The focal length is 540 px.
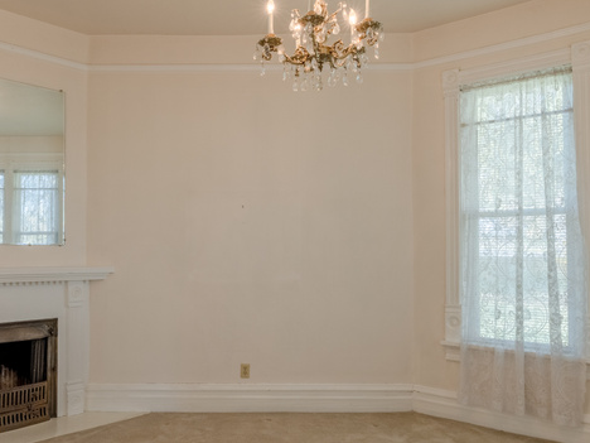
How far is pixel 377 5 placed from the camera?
4107mm

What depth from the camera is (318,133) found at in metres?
4.49

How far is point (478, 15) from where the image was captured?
4.40 metres

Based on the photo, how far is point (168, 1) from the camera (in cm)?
377

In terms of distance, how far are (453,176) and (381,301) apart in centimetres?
111

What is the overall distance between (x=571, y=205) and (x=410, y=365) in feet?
5.41

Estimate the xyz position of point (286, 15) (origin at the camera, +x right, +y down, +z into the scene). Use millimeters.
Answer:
(-103, -1499, 4074)

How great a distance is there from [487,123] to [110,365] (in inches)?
135

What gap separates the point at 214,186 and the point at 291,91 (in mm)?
980

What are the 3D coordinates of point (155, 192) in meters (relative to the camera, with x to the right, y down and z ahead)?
(-1.16, -0.23, 4.27)

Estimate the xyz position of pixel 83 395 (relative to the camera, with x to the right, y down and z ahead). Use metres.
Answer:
(-1.70, 1.40, 4.01)

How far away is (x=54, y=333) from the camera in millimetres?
3874

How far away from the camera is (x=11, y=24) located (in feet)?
12.3

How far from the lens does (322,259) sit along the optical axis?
4446 millimetres

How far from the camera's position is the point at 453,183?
4395 mm

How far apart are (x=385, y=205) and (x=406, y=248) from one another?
1.27 ft

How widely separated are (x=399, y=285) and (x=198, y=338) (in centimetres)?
168

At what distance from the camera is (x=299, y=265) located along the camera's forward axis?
4.42 metres
